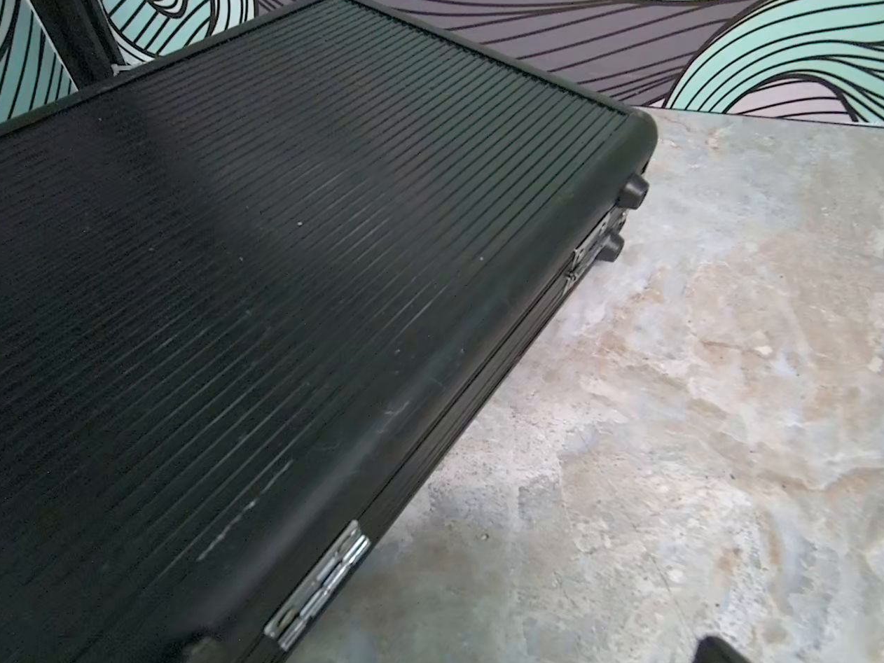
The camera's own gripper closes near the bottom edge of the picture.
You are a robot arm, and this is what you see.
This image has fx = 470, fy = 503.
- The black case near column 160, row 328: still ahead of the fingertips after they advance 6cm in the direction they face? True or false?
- True.
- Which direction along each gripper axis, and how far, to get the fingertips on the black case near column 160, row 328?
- Shift 9.0cm left, 3.8cm up and 7.5cm forward.
